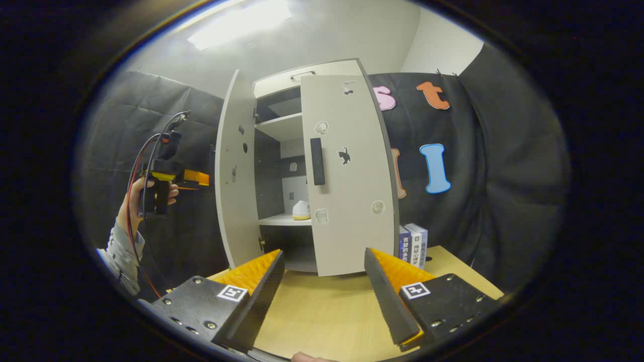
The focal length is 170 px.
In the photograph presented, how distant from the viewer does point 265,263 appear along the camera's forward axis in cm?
11.3

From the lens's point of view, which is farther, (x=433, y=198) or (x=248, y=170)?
(x=433, y=198)

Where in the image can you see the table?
(322, 316)

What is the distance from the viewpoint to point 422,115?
75.7 centimetres

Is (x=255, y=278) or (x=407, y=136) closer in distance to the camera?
(x=255, y=278)

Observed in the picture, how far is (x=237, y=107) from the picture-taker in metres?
0.448

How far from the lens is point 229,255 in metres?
0.357

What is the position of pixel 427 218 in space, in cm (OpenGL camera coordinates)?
(58.5, -21.4, -75.1)

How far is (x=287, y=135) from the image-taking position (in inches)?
31.43

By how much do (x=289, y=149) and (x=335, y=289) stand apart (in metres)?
0.810

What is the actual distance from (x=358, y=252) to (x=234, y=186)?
437 millimetres

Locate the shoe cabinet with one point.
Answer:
[302, 166]

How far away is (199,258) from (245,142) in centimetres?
100.4

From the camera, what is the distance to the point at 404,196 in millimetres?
797

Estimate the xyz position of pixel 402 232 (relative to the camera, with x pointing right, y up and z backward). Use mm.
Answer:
(263, -179, -468)

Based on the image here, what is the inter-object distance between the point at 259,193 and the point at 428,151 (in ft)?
2.964

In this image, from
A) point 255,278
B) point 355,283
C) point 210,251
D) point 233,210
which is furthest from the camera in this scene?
point 210,251

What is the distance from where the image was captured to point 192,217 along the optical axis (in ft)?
2.698

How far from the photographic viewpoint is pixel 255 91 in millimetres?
609
